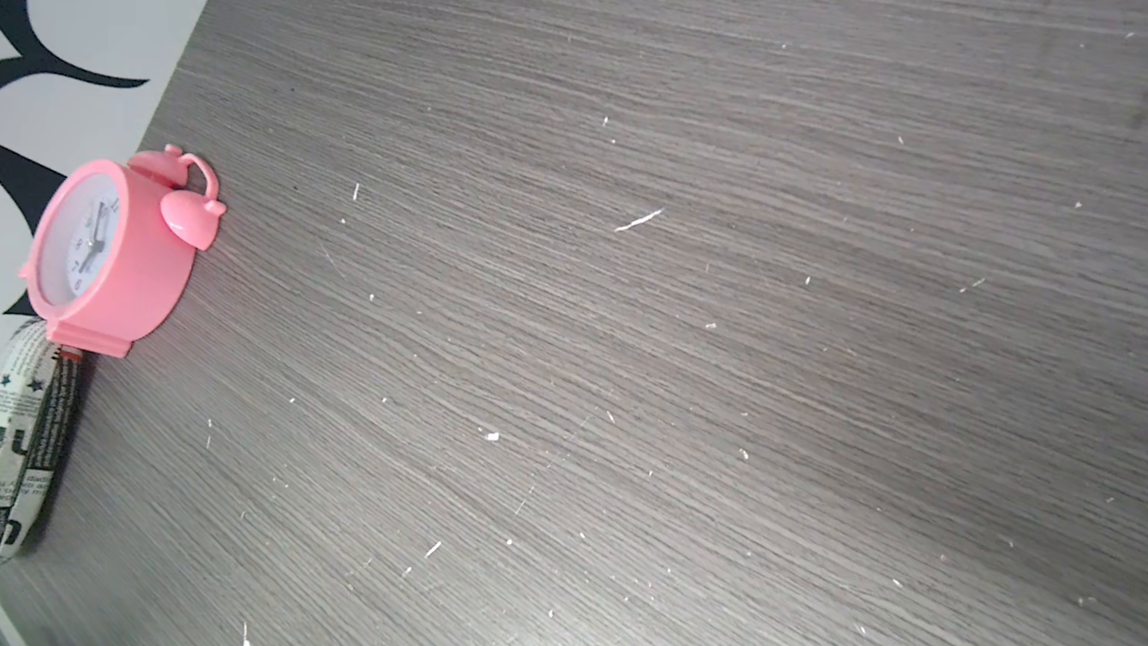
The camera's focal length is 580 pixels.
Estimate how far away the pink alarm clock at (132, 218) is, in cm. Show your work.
True size ≈ 14.4 cm
Opposite edges: (61, 343), (174, 146)
Size in the image = √((174 − 61)² + (343 − 146)²) = 227 px
Distance = focal length × true size / size in the image = 580 × 14.4 / 227 = 36.8 cm
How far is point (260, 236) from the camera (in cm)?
36.3
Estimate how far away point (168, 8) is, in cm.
46.9
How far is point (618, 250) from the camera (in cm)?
26.6
